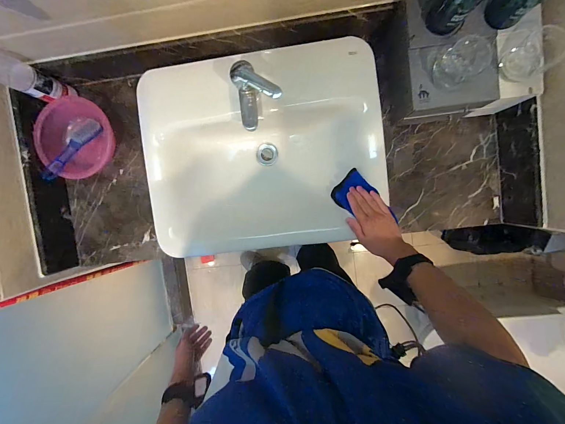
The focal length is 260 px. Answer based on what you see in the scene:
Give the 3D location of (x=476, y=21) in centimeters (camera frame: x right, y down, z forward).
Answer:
(38.5, -37.8, 52.5)

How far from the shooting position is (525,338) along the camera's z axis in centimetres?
97.9

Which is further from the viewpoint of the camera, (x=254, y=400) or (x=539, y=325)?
(x=539, y=325)

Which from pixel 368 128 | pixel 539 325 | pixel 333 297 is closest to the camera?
pixel 333 297

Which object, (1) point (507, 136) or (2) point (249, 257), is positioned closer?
(1) point (507, 136)

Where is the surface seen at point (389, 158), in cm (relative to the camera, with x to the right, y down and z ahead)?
(27.5, -13.8, 68.1)

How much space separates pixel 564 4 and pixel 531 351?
1.09m

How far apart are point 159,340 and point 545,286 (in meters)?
1.71

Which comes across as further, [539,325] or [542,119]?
[539,325]

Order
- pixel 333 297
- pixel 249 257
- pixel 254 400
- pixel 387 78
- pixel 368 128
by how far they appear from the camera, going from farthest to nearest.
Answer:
pixel 249 257 → pixel 387 78 → pixel 368 128 → pixel 333 297 → pixel 254 400

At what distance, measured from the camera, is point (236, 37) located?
608 millimetres

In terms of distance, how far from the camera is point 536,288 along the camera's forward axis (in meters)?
1.17

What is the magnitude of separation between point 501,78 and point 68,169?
1.01 metres

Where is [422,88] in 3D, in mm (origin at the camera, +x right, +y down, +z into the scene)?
(281, -249, 531)

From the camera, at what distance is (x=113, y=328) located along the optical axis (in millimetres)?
1029

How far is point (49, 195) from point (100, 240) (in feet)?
0.54

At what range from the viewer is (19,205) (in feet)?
2.05

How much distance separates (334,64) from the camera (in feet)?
1.92

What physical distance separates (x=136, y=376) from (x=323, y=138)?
1.16 m

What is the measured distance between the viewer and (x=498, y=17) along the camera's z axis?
502 millimetres

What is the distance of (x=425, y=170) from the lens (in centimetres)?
66.9

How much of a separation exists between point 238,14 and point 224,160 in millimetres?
321

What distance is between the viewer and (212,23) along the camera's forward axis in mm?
553
